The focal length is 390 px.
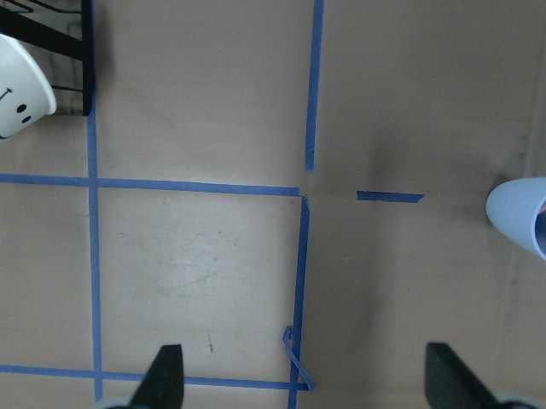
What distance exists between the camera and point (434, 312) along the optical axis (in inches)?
18.06

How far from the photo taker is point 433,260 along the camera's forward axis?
44.8 centimetres

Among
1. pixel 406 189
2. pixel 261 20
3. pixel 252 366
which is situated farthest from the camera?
pixel 252 366

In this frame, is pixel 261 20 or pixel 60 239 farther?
pixel 60 239

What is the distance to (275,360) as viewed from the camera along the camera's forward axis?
47.4cm

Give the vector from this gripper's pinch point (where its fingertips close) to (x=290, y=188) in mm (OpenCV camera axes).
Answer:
(3, -76, 277)

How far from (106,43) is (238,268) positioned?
283 millimetres

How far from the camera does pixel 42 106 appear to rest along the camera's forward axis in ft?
1.133

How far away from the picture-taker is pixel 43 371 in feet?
1.586

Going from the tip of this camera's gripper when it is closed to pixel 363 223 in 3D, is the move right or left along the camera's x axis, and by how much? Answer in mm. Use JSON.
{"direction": "right", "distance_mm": 85}

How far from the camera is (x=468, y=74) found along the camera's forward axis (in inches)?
16.23

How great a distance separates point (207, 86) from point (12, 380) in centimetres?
43.4

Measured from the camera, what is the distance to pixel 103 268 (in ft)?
1.505

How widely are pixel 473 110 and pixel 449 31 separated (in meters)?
0.086

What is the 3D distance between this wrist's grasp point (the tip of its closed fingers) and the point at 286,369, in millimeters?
345

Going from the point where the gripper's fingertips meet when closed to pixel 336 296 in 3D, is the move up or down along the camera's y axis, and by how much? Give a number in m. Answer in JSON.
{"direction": "down", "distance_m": 0.048}

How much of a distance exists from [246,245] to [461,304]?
25.8 centimetres

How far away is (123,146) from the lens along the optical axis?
43.4 centimetres

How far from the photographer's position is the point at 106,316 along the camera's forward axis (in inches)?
18.47

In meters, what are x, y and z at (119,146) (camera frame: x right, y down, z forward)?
(-0.173, -0.063, 0.434)

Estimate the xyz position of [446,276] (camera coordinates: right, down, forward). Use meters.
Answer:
(0.194, 0.083, 0.451)

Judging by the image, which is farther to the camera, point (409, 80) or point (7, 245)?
point (7, 245)

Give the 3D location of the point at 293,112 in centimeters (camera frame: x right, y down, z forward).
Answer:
(1.8, -9.9, 42.3)

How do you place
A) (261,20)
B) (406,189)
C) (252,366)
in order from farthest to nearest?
(252,366) > (406,189) > (261,20)

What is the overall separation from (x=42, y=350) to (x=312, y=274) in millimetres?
342

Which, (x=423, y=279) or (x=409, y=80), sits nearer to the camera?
(x=409, y=80)
